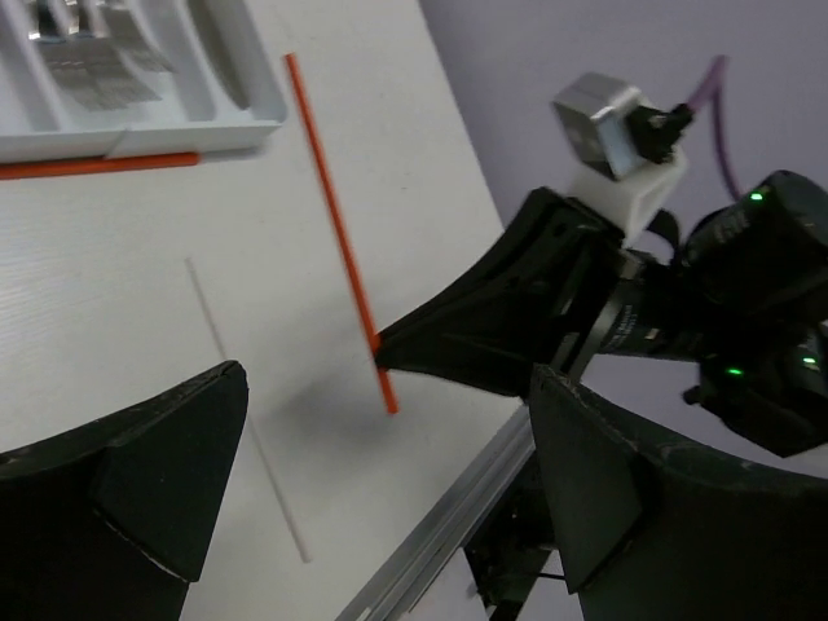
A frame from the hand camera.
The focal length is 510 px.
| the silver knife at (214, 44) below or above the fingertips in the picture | Above |
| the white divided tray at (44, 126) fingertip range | 275 mm |
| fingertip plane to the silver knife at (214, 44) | 336 mm |
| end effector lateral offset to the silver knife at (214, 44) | Left 148 mm |
